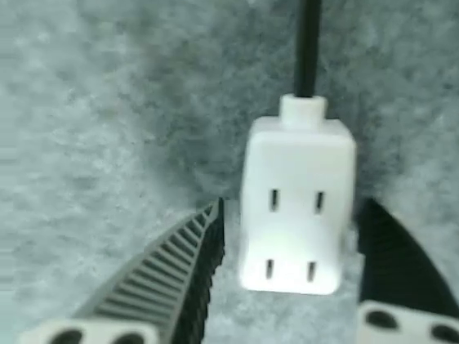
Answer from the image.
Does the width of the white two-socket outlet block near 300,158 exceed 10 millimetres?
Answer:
Yes
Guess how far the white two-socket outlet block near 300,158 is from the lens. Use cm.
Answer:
Approx. 10.7 centimetres
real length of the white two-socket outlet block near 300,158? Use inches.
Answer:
Approx. 2.4 inches
